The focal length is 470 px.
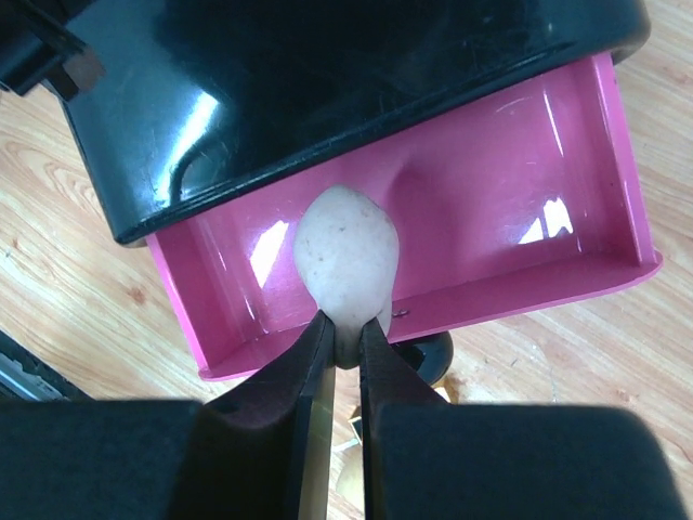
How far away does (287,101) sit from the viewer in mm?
137

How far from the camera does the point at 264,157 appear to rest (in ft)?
0.466

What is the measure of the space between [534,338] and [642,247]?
17.1cm

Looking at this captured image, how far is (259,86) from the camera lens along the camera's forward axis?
0.138 meters

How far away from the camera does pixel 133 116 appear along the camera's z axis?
15.3 cm

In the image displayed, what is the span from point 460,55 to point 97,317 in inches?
15.52

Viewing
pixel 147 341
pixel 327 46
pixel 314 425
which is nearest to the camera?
pixel 314 425

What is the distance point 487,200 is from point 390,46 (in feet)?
0.256

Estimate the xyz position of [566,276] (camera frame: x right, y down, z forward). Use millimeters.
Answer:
(83, 6, 172)

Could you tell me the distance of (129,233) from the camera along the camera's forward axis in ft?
0.540

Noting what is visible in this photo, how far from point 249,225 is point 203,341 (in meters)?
0.052

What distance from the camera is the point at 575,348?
0.986ft

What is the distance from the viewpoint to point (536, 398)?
0.314m

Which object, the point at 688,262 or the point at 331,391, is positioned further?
the point at 688,262

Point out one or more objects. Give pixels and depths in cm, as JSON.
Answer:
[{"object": "open pink drawer", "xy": [518, 216], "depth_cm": 18.0}]

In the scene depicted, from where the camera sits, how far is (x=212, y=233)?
0.669 feet

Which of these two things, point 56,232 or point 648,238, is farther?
point 56,232

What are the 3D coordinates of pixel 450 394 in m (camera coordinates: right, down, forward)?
(0.075, 0.097, 0.331)
